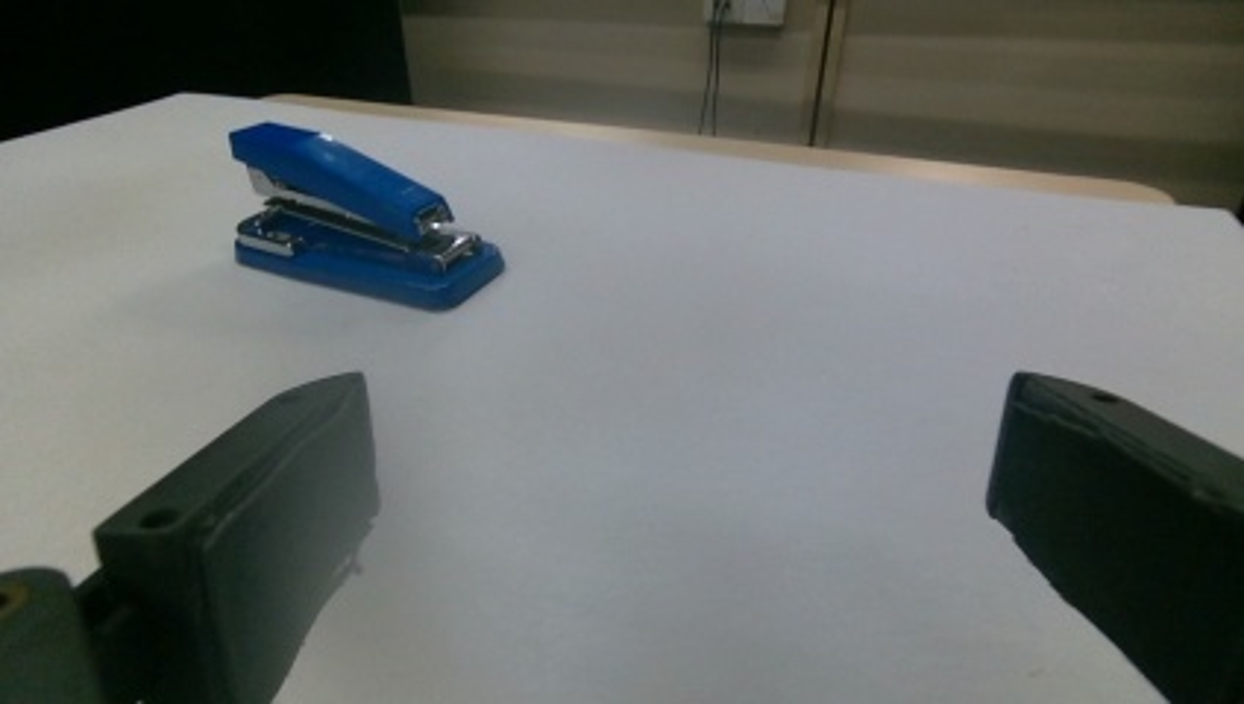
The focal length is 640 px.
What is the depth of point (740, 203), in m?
0.351
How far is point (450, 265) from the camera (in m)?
0.277
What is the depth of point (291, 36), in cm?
106.3
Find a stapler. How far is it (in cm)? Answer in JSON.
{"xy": [350, 230], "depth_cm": 28.3}
